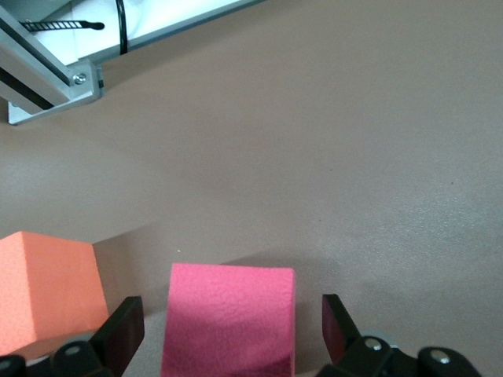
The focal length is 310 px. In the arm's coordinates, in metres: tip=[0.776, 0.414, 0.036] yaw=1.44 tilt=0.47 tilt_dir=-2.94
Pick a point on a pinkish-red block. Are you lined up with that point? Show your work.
Pinkish-red block: at (236, 298)
Where the gripper would land: (233, 300)
Gap right in the picture ≈ 0.008 m
Gap up in the picture ≈ 0.001 m
Picture right, in the arm's axes = (cos(yaw), sin(yaw)) = (cos(1.44), sin(1.44)) = (0.130, 0.991)
Picture up, in the arm's axes = (-sin(yaw), cos(yaw)) = (-0.991, 0.130)
Move = gap right * picture right + gap up * picture up = 0.008 * (0.130, 0.991) + 0.001 * (-0.991, 0.130) = (0.000, 0.008) m
Target = tip + move = (0.776, 0.414) + (0.000, 0.008) = (0.776, 0.422) m
Length of the move = sqrt(0.000^2 + 0.008^2) = 0.008 m
Lined up (within 0.02 m)? 0.008 < 0.02, so yes
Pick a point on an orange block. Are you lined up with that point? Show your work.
Orange block: at (47, 291)
Where the gripper would land: (233, 300)
Gap right in the picture ≈ -0.107 m
Gap up in the picture ≈ 0.005 m
Picture right, in the arm's axes = (cos(yaw), sin(yaw)) = (cos(1.44), sin(1.44)) = (0.130, 0.991)
Picture up, in the arm's axes = (-sin(yaw), cos(yaw)) = (-0.991, 0.130)
Move = gap right * picture right + gap up * picture up = -0.107 * (0.130, 0.991) + 0.005 * (-0.991, 0.130) = (-0.019, -0.105) m
Target = tip + move = (0.776, 0.414) + (-0.019, -0.105) = (0.757, 0.309) m
Length of the move = sqrt((-0.019)^2 + (-0.105)^2) = 0.107 m
Lined up (within 0.02 m)? 0.107 >= 0.02, so no
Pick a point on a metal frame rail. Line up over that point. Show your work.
Metal frame rail: at (55, 75)
Where the gripper would land: (233, 300)
Gap right in the picture ≈ -0.154 m
Gap up in the picture ≈ 0.178 m
Picture right, in the arm's axes = (cos(yaw), sin(yaw)) = (cos(1.44), sin(1.44)) = (0.130, 0.991)
Picture up, in the arm's axes = (-sin(yaw), cos(yaw)) = (-0.991, 0.130)
Move = gap right * picture right + gap up * picture up = -0.154 * (0.130, 0.991) + 0.178 * (-0.991, 0.130) = (-0.196, -0.129) m
Target = tip + move = (0.776, 0.414) + (-0.196, -0.129) = (0.580, 0.285) m
Length of the move = sqrt((-0.196)^2 + (-0.129)^2) = 0.235 m
Lined up to begin with (within 0.02 m)? 0.235 >= 0.02, so no
